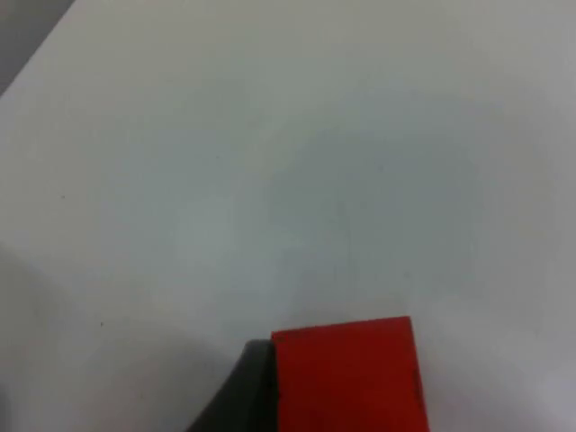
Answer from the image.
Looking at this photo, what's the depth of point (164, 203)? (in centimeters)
Point (164, 203) sits about 27.1 centimeters away.

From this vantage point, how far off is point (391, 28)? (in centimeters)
The camera is 28.0 centimeters from point (391, 28).

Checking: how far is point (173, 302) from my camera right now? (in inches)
10.0 inches.

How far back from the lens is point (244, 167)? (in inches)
It's about 10.6 inches away.

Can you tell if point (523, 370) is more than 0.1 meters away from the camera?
yes

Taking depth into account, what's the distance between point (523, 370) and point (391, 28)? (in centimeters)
Roughly 17.3 centimeters.

